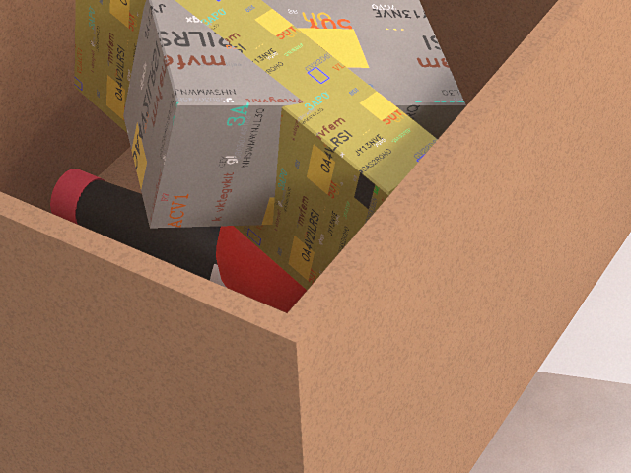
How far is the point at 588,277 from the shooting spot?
779 mm

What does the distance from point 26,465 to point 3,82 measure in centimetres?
22.5

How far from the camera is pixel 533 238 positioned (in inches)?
26.24

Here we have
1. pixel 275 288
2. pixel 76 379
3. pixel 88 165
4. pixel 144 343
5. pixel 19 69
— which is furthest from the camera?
pixel 88 165

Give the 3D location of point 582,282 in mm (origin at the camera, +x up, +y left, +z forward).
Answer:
(-24, -140, 772)

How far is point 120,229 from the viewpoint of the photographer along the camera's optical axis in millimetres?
784

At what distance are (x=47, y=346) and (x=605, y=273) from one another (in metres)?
0.357

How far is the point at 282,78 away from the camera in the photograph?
58.3 centimetres

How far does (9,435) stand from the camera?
62.8cm

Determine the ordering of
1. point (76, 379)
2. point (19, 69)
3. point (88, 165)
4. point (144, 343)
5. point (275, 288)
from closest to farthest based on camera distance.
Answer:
point (144, 343) < point (76, 379) < point (275, 288) < point (19, 69) < point (88, 165)

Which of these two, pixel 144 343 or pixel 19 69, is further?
pixel 19 69

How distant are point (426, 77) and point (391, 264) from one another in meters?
0.113

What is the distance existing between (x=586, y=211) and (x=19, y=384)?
0.296m

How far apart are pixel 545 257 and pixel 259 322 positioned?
25.0 centimetres

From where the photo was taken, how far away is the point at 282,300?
0.667m

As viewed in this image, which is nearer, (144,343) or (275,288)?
(144,343)

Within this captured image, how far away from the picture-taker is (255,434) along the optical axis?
520mm

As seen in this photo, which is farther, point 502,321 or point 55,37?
point 55,37

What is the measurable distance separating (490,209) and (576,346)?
193 millimetres

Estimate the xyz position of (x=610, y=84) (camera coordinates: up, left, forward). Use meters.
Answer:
(0.071, -0.138, 0.689)

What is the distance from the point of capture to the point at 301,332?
47.6 centimetres

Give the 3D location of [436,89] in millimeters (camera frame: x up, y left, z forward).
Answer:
(60, -49, 602)

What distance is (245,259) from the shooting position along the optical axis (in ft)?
2.178
